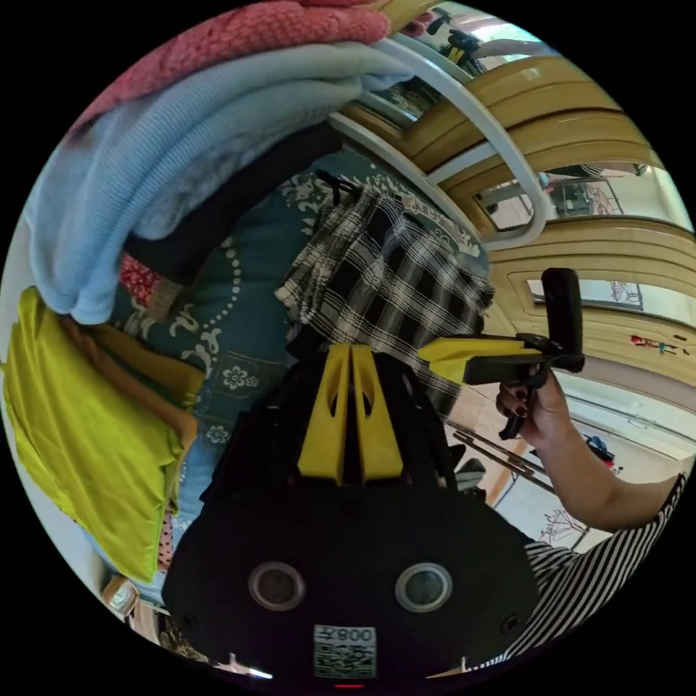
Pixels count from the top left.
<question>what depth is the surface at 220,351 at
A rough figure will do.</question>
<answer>Roughly 36 centimeters</answer>
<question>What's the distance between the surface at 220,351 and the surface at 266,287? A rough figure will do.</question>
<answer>Roughly 16 centimeters</answer>
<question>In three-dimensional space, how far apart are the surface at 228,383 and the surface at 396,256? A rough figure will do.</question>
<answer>Roughly 43 centimeters</answer>
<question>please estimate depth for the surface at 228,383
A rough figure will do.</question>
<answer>Roughly 37 centimeters</answer>
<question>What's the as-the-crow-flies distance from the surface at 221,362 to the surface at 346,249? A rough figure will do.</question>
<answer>Roughly 32 centimeters</answer>
